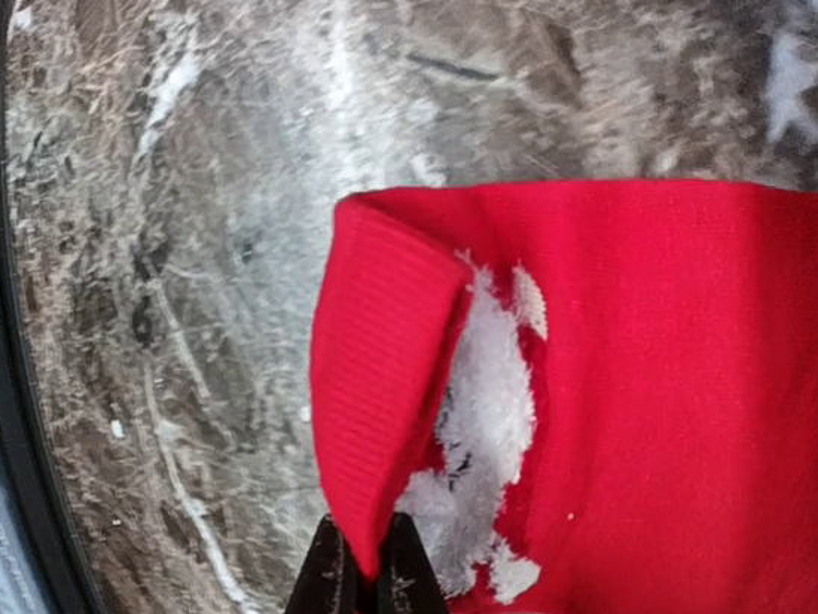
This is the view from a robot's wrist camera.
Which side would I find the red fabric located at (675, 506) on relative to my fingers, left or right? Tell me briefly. Easy: right.
